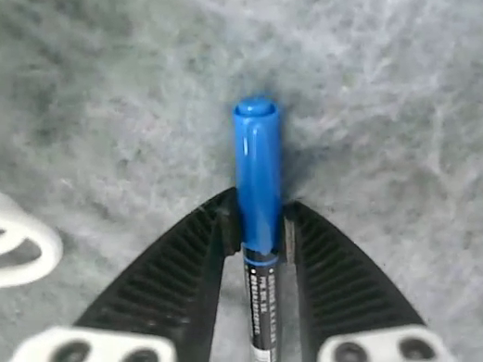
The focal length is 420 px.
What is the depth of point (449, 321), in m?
0.141
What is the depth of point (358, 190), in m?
0.119
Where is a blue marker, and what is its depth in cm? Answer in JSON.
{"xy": [256, 116], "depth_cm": 10.5}
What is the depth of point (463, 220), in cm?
12.3
